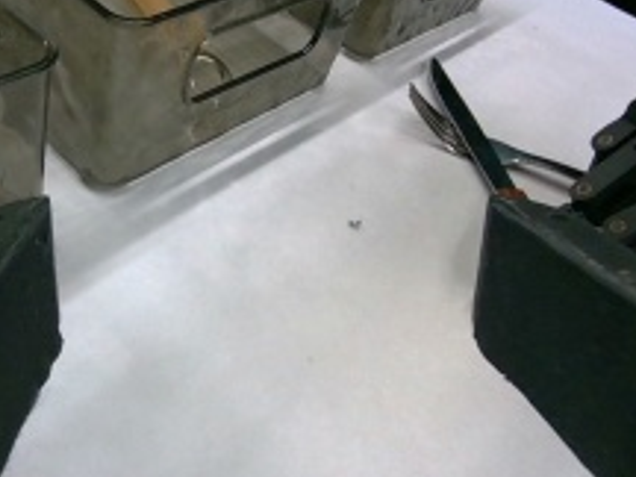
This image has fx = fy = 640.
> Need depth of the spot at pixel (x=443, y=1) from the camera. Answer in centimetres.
38.5 centimetres
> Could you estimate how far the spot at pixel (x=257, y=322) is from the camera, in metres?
0.222 metres
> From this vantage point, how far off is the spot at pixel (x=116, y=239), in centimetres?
22.4 centimetres
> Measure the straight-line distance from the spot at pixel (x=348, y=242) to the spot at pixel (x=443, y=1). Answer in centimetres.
19.7 centimetres
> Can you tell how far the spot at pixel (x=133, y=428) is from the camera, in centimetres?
18.4 centimetres
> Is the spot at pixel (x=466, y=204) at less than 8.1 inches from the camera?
No
